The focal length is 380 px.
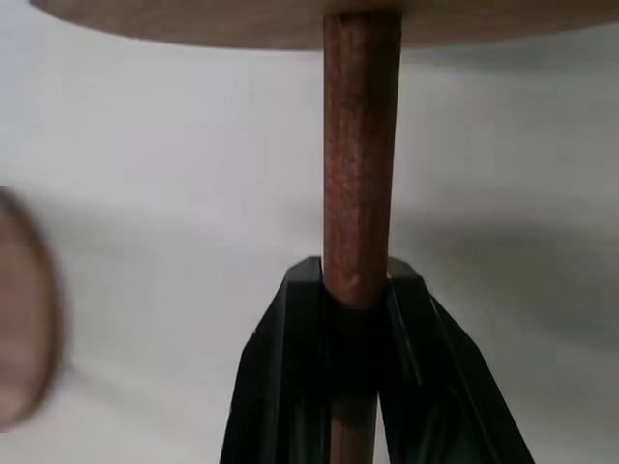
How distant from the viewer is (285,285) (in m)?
0.077

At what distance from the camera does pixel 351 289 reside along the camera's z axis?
0.071 metres

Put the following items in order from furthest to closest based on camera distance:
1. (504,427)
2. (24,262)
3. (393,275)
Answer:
(24,262) > (393,275) > (504,427)

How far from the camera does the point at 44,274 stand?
0.635 feet

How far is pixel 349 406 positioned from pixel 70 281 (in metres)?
0.182

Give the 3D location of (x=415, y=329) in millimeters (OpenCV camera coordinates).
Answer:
(19, 17, 65)

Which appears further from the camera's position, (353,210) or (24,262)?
(24,262)

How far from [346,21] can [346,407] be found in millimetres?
72

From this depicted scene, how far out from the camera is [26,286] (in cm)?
19.8

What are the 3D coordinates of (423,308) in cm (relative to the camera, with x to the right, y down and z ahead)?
(2.1, 1.4, 6.9)

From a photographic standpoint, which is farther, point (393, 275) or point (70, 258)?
point (70, 258)

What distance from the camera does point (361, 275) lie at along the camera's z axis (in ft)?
0.230

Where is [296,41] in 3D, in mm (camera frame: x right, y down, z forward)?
(-2, -42, 84)

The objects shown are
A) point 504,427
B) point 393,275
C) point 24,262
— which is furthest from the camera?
point 24,262

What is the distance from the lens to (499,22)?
7.2 centimetres

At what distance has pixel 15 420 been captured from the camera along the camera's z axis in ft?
0.713

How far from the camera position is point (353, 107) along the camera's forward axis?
0.210ft

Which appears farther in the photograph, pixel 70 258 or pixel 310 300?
pixel 70 258

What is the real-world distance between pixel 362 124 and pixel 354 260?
0.079 feet

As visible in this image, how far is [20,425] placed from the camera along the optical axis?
0.219 metres

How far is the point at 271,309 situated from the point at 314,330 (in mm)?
11

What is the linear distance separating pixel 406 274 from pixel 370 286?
0.011 meters

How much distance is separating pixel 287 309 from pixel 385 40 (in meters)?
0.050
